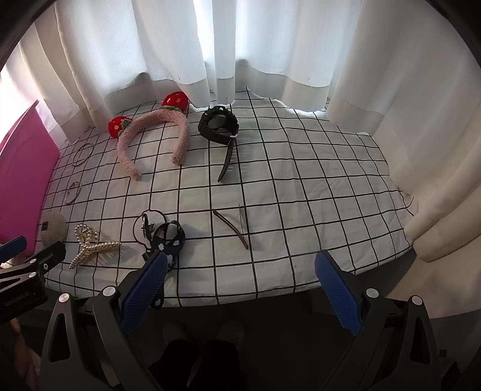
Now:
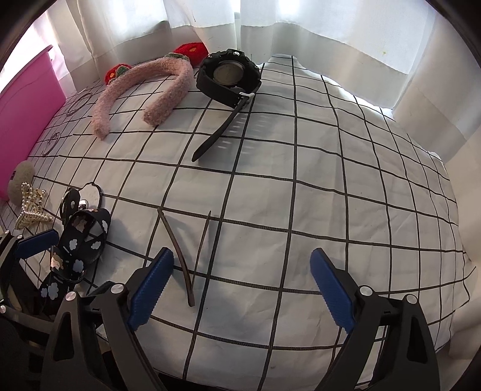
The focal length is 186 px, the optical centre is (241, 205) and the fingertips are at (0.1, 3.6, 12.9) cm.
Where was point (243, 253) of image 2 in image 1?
[261, 218]
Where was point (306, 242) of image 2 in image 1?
[287, 206]
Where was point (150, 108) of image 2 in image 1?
[176, 154]
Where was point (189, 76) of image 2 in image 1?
[188, 125]
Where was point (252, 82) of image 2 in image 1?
[233, 125]
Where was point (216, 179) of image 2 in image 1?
[234, 188]
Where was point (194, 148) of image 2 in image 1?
[216, 174]
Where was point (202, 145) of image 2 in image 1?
[221, 172]
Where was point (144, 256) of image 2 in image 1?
[211, 237]
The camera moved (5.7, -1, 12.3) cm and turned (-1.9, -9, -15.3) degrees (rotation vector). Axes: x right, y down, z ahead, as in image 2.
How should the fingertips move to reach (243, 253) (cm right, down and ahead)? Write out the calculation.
Same point in image 1: (261, 218)
Lens distortion: small
Without the rotation = (261, 218) rotated by (1.9, 9, 15.3) degrees = (287, 221)
Disparity in x = 287 - 243 = 44 px
Pixels from centre = 287 - 241 = 46 px
Depth = (focal length * move right - pixels from centre * move ahead) / disparity = (186 * 5.7 - 46 * 12.3) / 44 = (1060.2 - 565.8) / 44 = 494.4 / 44 = 11.2 cm
Right of the camera = (x - centre x) * depth / focal length = (243 - 241) * 11.2 / 186 = 0.1 cm
Down from the camera = (y - centre y) * depth / focal length = (253 - 205) * 11.2 / 186 = 2.9 cm
From the fingertips = (right, down, depth) - fingertips = (0.1, 2.9, 11.2) - (0.1, 3.6, 12.9) = (0.0, -0.7, -1.7) cm
Would the fingertips close on that exact spot? maybe
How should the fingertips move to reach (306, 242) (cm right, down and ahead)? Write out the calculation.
Same point in image 1: (287, 206)
Lens distortion: too large to triangulate
Depth by eye: about 11.5 cm
Right of the camera: about 4.2 cm
Down from the camera: about 2.4 cm
From the fingertips = (right, down, depth) - fingertips = (4.2, 2.4, 11.5) - (0.1, 3.6, 12.9) = (4.1, -1.2, -1.4) cm
Would the fingertips close on that exact spot? maybe
